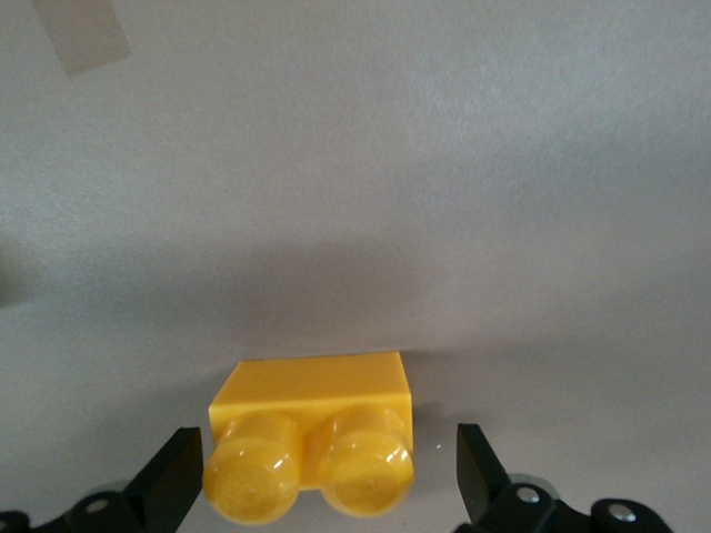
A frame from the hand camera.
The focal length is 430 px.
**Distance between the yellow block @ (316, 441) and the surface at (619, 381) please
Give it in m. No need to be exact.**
About 0.12 m.

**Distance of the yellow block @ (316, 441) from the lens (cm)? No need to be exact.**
Looks like 13 cm.

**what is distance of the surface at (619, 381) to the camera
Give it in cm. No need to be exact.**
The camera is 17 cm from the surface at (619, 381).

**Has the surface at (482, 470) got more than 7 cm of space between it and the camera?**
yes

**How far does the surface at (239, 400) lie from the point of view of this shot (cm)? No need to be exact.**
Estimated at 13 cm.

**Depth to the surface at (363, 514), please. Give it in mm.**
It's roughly 120 mm from the lens.

